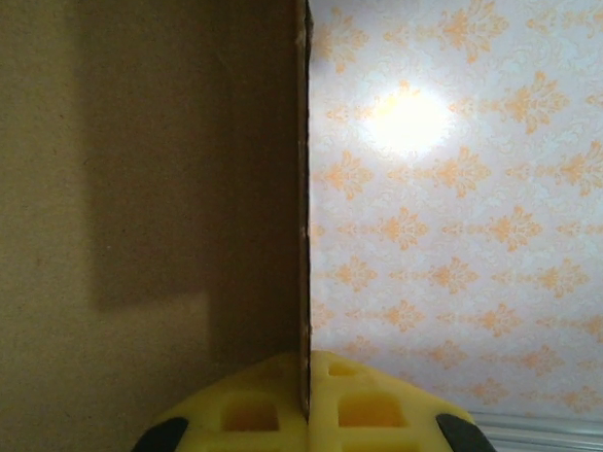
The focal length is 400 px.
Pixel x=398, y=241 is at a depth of 49.1 cm.
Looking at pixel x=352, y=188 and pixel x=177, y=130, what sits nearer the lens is pixel x=177, y=130.
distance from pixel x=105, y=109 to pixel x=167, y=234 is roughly 3.5 cm
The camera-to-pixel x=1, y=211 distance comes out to 10.1 cm.
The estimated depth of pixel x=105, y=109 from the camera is 9.9 cm.
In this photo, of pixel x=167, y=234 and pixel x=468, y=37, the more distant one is pixel x=468, y=37.
